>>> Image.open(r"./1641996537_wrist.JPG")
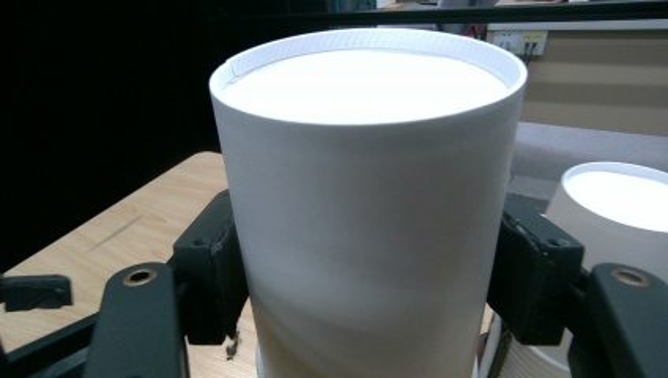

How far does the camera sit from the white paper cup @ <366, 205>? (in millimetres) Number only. 52
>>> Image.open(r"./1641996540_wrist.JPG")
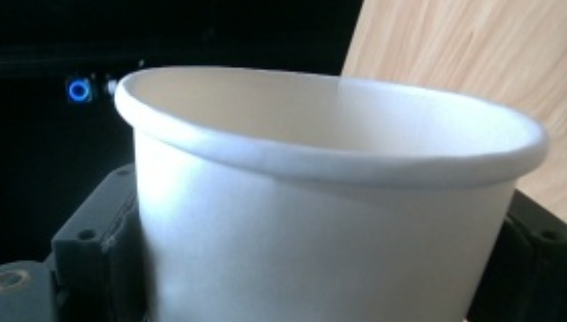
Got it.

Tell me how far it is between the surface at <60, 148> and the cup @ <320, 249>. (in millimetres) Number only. 1566
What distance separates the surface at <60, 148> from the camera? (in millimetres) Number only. 1433
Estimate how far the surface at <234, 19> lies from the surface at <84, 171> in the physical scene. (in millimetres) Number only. 707
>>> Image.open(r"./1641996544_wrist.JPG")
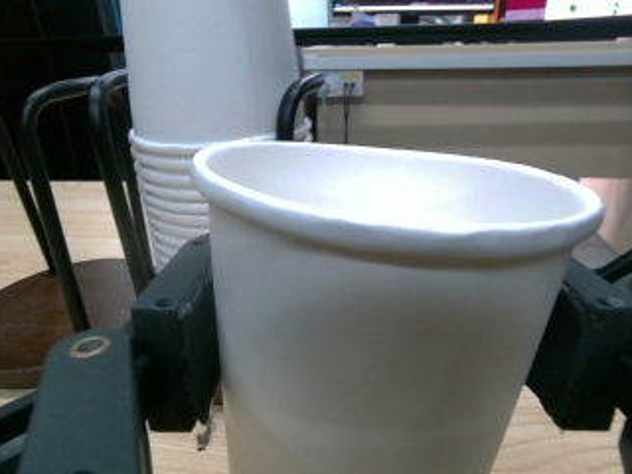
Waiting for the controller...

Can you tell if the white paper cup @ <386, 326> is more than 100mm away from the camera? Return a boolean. false
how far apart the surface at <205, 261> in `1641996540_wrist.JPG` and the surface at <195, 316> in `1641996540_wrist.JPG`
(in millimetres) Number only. 11
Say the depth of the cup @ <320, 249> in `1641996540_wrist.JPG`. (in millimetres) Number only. 57
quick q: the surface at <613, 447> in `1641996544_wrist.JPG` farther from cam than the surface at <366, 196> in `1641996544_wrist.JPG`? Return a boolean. true
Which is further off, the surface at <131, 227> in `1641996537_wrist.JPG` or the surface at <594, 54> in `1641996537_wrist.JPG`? surface at <594, 54> in `1641996537_wrist.JPG`
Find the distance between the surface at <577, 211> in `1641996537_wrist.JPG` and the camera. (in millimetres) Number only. 150
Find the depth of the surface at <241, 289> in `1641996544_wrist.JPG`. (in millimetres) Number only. 65
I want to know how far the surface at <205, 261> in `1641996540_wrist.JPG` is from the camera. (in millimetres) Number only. 63
